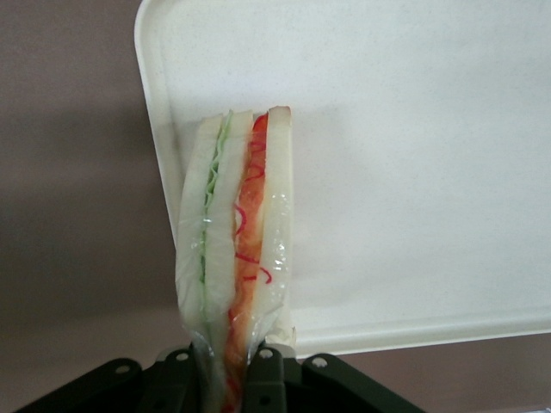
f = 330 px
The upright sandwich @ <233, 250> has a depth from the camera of 13.9 centimetres.
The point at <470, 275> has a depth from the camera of 26.7 centimetres.
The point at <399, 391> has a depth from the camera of 31.4 centimetres.
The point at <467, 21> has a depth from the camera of 19.7 centimetres.
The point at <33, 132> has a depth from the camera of 20.5 centimetres.
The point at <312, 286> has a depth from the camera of 26.0 centimetres.
